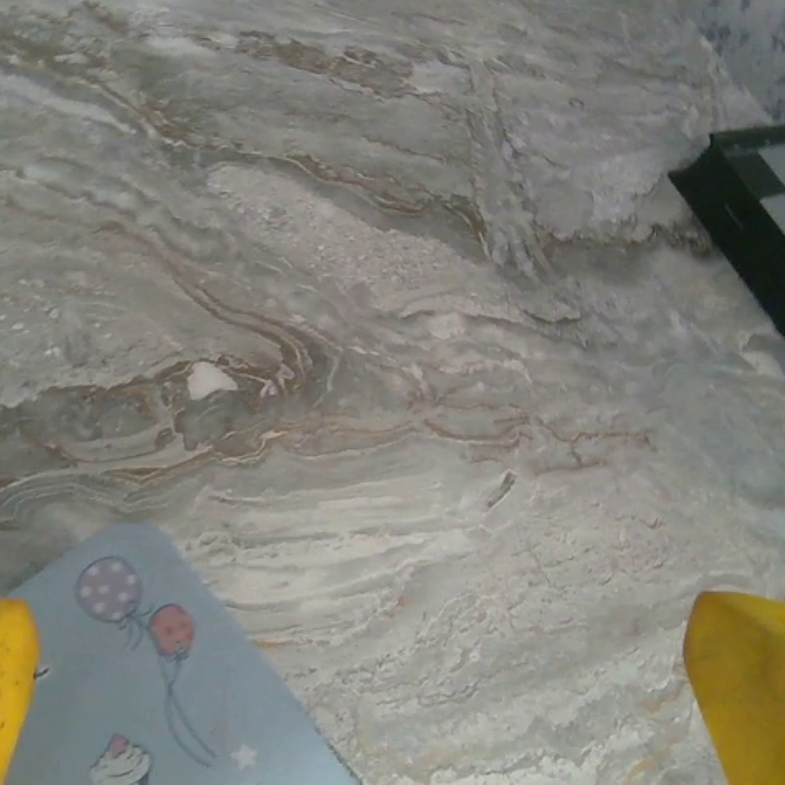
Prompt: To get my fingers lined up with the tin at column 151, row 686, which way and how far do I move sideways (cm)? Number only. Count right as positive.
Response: -5.0

